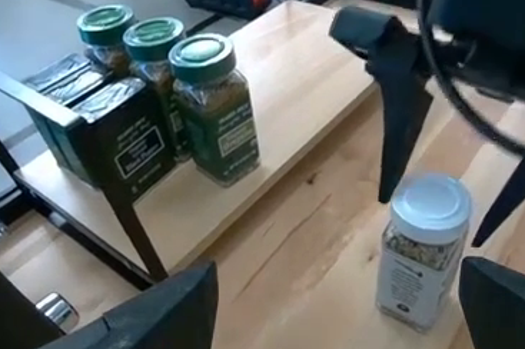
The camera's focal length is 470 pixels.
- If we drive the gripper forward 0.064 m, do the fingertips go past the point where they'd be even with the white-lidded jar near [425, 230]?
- No
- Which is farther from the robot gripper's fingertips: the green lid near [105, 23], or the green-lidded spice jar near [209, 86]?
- The green lid
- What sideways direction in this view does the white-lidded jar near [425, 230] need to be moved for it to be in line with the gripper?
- Left
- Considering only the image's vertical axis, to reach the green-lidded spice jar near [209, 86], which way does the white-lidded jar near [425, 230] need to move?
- Up
